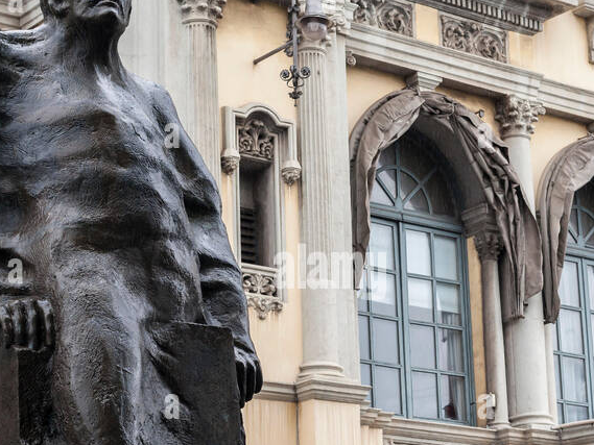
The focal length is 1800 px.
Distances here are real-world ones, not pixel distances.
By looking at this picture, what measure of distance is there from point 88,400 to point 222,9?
9.87 m

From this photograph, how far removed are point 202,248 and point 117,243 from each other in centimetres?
49

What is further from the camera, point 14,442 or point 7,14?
point 7,14

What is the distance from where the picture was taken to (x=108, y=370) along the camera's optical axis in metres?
4.77

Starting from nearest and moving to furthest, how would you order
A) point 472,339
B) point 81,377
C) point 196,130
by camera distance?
1. point 81,377
2. point 196,130
3. point 472,339

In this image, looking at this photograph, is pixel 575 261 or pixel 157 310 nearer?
pixel 157 310

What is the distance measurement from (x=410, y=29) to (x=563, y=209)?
2223 millimetres

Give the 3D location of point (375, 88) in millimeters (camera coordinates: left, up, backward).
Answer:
(-701, 1202, -16143)

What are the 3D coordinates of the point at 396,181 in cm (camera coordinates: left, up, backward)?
(-91, 37, -1648)

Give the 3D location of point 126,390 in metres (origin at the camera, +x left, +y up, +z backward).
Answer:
(0.45, -0.45, -4.77)

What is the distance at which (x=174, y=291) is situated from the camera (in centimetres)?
514

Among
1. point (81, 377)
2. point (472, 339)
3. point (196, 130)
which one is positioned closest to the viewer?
point (81, 377)

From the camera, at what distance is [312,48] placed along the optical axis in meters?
14.8

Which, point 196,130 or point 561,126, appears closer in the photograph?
point 196,130

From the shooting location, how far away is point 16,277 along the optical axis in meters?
5.13

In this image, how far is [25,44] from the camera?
557 centimetres

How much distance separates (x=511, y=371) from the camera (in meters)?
16.3

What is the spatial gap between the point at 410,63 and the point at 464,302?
2.26 meters

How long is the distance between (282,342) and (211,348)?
8.95 metres

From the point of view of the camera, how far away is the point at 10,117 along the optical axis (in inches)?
212

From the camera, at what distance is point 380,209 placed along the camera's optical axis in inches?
637

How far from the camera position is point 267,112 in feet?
47.3

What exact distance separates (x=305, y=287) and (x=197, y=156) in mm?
8406
